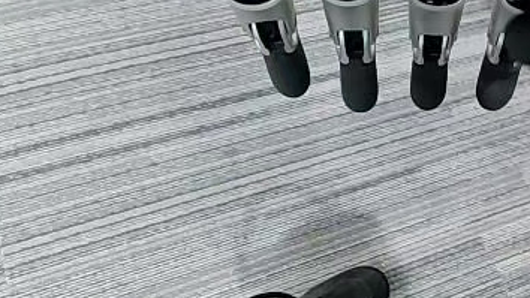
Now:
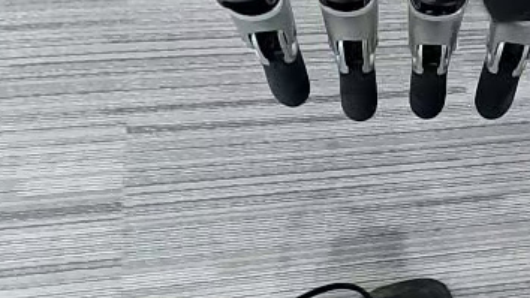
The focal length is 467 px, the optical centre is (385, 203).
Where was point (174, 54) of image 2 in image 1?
[24, 87]
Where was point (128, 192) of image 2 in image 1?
[5, 252]
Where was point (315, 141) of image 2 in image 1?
[210, 152]
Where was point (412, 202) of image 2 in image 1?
[326, 194]
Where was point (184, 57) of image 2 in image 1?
[37, 88]
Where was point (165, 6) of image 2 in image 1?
[1, 34]
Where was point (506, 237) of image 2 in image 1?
[427, 207]
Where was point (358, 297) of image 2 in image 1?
out of view
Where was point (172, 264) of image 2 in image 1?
out of view
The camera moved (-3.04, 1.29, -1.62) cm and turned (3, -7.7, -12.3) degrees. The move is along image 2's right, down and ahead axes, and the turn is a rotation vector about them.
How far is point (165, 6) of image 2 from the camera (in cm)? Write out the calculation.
In image 1: (1, 34)
Lens distortion: small
Without the rotation = (1, 34) rotated by (-3, 7.7, 12.3) degrees = (138, 11)
Disparity in x = 138 - 165 = -27 px
Pixels from centre = 138 - 385 = -247 px
Depth = (focal length * move right - pixels from centre * move ahead) / disparity = (467 * (-3.04) - (-247) * (-1.62)) / (-27) = (-1419.68 - 400.14) / (-27) = -1819.82 / (-27) = 67.4 cm
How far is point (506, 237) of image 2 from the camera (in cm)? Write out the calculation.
In image 1: (427, 207)
Lens distortion: small
Without the rotation = (427, 207) rotated by (-3, 7.7, 12.3) degrees = (487, 248)
Disparity in x = 487 - 506 = -19 px
Pixels from centre = 487 - 385 = 102 px
Depth = (focal length * move right - pixels from centre * move ahead) / disparity = (467 * (-3.04) - 102 * (-1.62)) / (-19) = (-1419.68 - (-165.24)) / (-19) = -1254.44 / (-19) = 66.0 cm
